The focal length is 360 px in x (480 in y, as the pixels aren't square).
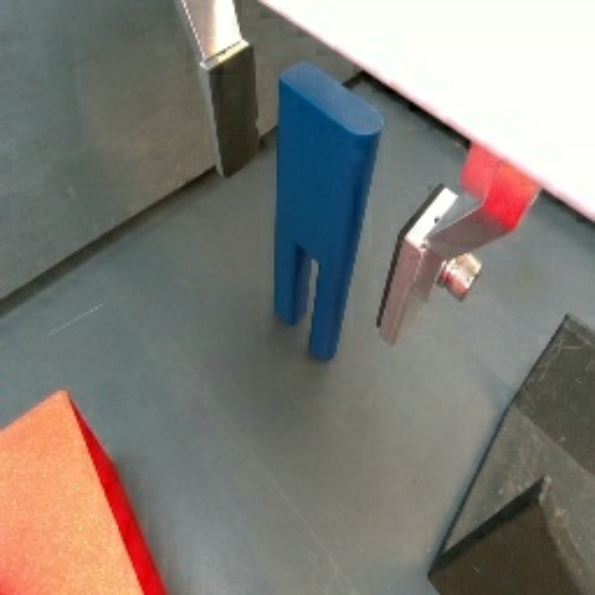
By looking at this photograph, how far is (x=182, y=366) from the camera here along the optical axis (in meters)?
0.182

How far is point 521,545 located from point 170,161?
226 millimetres

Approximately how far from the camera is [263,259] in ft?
0.724

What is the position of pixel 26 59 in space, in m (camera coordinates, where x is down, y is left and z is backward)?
(-0.094, 0.139, -0.189)

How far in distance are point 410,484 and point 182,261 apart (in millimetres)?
152

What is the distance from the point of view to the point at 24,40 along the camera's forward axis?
18.8 cm

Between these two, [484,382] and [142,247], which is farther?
[142,247]

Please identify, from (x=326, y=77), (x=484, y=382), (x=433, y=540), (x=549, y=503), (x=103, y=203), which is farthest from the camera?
(x=103, y=203)

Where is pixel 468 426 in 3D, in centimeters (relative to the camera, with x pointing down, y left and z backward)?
(4.7, -8.6, -17.5)

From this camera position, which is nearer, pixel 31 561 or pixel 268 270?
pixel 31 561

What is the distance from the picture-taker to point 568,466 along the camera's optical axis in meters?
0.161

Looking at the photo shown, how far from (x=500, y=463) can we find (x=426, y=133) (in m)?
0.211

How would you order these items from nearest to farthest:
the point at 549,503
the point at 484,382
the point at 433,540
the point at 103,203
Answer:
1. the point at 549,503
2. the point at 433,540
3. the point at 484,382
4. the point at 103,203

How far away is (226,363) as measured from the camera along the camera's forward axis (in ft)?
0.605

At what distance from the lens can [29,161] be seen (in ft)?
0.625

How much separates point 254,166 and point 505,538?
222mm

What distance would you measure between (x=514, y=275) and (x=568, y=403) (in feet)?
0.261

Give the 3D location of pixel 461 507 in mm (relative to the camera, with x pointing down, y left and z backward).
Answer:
(67, -72, -153)

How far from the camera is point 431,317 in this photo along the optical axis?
0.206 metres

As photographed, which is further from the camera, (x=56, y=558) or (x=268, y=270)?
(x=268, y=270)

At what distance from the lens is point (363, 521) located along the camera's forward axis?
0.497 feet

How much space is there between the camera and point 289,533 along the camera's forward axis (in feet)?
0.486

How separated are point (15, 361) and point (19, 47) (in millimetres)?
122
